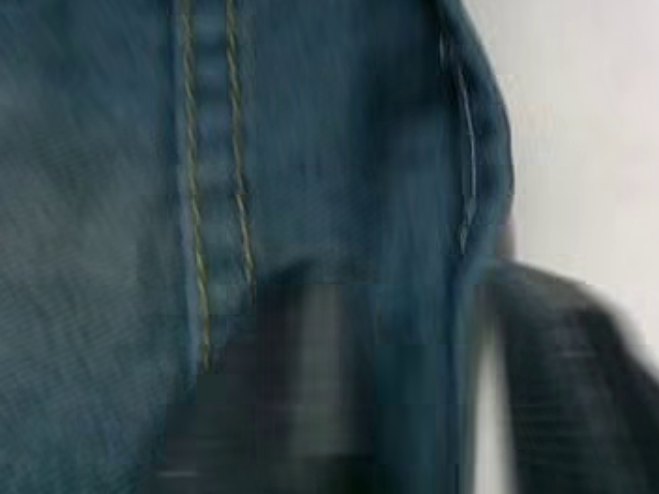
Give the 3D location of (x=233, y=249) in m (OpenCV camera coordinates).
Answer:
(-0.013, 0.000, 0.102)

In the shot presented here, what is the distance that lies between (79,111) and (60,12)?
19 millimetres

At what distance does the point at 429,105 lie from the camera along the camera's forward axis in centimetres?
11.8

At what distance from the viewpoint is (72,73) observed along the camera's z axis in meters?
0.117

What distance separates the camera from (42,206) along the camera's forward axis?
10.5 cm

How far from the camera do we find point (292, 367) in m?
0.067

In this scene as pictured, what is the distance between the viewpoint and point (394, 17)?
0.404 ft

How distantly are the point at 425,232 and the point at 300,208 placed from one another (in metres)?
0.019

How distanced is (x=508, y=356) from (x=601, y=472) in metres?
0.025

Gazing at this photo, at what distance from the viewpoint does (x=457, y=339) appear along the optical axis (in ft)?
0.324

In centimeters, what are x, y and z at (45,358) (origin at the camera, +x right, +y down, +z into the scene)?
(-3.4, 1.3, 9.1)

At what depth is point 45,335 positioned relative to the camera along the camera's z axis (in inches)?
3.66

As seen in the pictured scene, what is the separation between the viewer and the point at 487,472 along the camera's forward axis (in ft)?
0.308

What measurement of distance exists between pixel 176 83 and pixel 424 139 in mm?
39

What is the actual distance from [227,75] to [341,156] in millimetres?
22

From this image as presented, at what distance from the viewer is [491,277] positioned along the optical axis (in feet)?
0.279

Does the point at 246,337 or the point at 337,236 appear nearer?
the point at 246,337

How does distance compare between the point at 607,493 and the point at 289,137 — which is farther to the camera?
the point at 289,137

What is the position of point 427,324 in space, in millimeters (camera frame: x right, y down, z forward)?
(13, 11, 100)

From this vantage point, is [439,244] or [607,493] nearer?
[607,493]

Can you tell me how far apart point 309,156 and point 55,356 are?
4.5 centimetres
